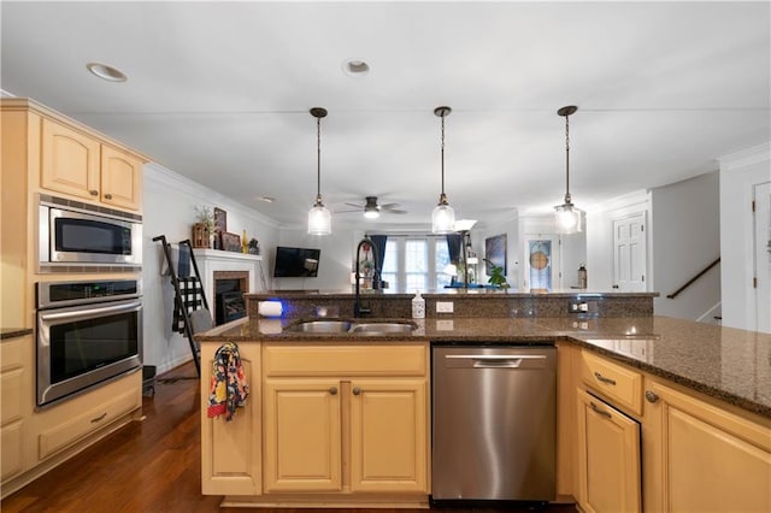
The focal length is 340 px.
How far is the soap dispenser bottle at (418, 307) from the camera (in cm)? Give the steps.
Endpoints: (418, 291), (418, 319)
Actual size ≈ 18.4 cm
Apparent size = 319 − 291 = 28 px
Distance from the camera = focal length × actual size ÷ apparent size = 340 × 18.4 ÷ 28 = 223.4 cm
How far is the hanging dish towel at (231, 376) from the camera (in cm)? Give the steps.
Endpoints: (233, 342), (225, 420)
Actual size ≈ 37.8 cm
Apparent size = √((233 − 225)² + (420 − 342)²) = 78 px
Distance from the camera = focal length × actual size ÷ apparent size = 340 × 37.8 ÷ 78 = 164.8 cm
